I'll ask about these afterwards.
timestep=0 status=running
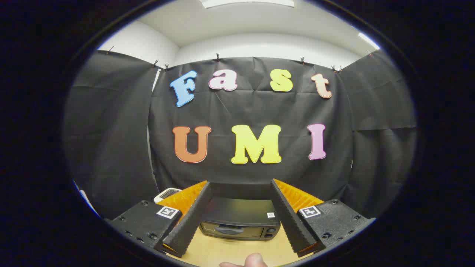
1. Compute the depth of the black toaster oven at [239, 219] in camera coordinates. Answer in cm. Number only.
37.0
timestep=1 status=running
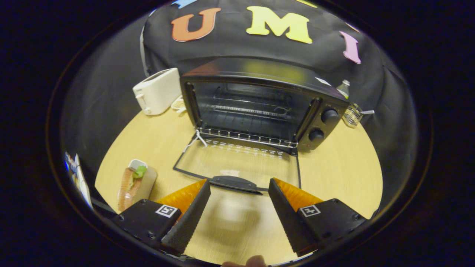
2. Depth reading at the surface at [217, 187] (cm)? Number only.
23.2
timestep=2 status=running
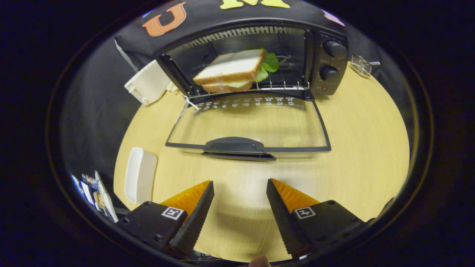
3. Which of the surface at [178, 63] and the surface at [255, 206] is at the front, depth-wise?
surface at [255, 206]
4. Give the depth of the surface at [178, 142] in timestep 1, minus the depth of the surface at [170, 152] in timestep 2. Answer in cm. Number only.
7.8
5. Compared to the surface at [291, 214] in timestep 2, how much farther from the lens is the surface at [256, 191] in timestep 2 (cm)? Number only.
9.6
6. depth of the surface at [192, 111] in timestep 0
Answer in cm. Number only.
80.2
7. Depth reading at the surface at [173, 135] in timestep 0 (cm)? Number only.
78.5
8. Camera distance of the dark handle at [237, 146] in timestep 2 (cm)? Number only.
16.6
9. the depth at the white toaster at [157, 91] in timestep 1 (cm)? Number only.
31.6
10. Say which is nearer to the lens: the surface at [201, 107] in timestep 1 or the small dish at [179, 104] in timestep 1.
surface at [201, 107] in timestep 1
